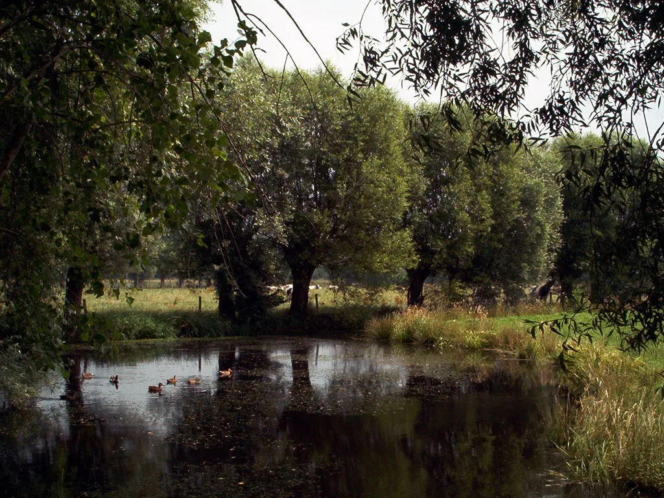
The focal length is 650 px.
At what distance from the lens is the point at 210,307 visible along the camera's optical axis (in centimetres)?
2414

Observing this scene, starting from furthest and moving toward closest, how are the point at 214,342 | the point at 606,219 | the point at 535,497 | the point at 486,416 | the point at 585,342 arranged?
the point at 606,219 → the point at 214,342 → the point at 585,342 → the point at 486,416 → the point at 535,497

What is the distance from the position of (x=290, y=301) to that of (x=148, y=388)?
13226 mm

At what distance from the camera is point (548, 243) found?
27.0 meters

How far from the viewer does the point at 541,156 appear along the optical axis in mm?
28656

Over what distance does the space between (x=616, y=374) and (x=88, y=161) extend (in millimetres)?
8440

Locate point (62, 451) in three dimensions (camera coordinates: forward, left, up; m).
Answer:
(8.13, 3.35, -2.52)

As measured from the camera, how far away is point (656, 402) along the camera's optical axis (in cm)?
777

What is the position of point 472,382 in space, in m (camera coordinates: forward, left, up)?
(12.54, -2.69, -2.56)

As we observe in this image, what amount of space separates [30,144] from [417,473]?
17.4 ft

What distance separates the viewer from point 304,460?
25.6 ft

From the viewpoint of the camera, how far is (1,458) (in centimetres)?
783

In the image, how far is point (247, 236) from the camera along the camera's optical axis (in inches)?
787

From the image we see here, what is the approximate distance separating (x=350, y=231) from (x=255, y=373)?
8068 millimetres

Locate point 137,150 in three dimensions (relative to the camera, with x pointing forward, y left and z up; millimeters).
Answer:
(5379, 1601, 813)

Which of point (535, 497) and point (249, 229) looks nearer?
point (535, 497)

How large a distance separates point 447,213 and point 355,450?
16.5m

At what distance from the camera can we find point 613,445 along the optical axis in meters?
6.82

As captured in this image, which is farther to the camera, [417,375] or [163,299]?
[163,299]

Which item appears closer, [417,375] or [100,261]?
[100,261]

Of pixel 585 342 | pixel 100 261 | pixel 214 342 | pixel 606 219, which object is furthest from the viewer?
pixel 606 219

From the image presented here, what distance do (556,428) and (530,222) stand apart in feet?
60.3

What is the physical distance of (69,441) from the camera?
28.1 ft
